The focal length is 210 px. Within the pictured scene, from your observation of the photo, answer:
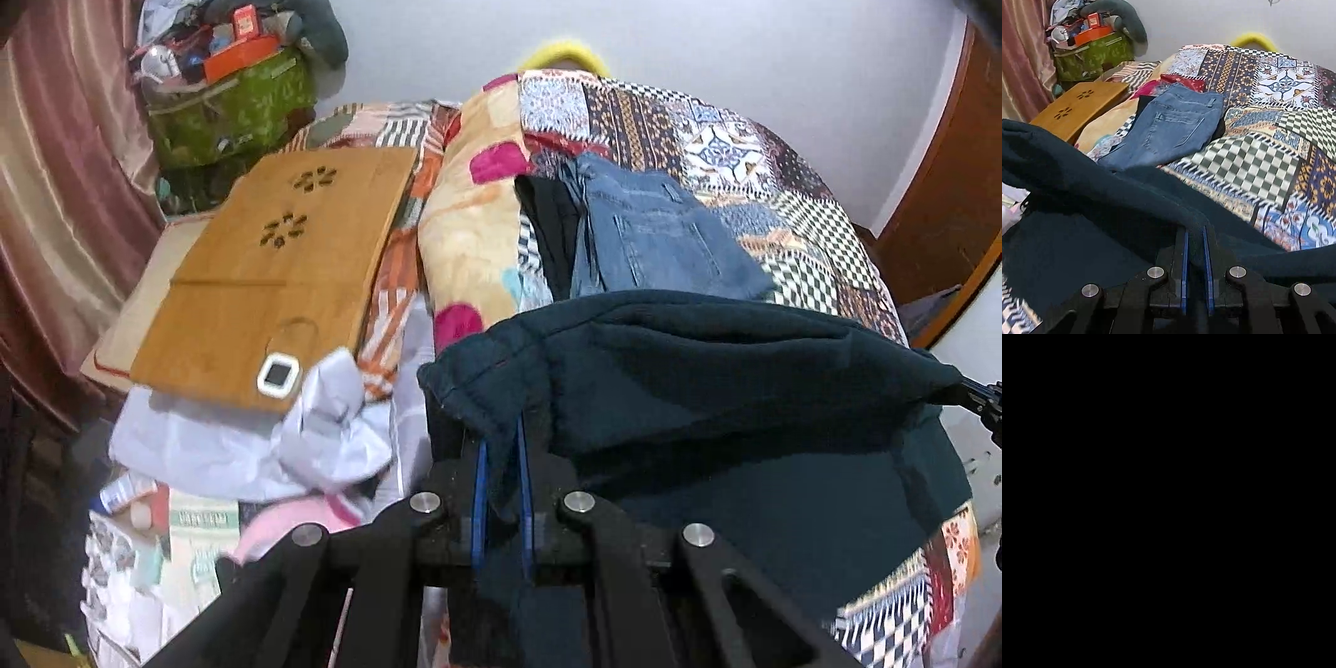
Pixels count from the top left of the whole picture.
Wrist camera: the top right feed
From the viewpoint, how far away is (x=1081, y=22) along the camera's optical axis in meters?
1.290

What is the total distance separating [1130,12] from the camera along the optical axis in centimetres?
123.7

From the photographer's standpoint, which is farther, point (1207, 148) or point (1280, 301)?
point (1207, 148)

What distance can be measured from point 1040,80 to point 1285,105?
1.768 meters

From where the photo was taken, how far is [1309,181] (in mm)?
291

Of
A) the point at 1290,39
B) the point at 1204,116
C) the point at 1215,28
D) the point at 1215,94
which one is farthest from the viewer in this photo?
the point at 1215,28

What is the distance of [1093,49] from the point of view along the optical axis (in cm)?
124.9

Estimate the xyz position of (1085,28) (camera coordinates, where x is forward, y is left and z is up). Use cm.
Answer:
(122.8, 65.6, 104.3)

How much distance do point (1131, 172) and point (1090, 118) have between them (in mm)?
439

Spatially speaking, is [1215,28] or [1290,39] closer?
[1290,39]

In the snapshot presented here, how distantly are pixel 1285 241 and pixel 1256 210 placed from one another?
2.51 inches

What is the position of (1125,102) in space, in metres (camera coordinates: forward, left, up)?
(0.643, 0.142, 0.207)

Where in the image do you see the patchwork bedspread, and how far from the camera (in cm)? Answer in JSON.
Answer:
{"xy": [1317, 133], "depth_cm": 34.7}

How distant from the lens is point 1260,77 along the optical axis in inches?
22.72

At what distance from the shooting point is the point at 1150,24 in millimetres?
1381

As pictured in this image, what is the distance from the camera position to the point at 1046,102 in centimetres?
149.4

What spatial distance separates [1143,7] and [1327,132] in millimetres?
1598

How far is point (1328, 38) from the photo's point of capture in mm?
834

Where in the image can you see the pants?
(1090,194)
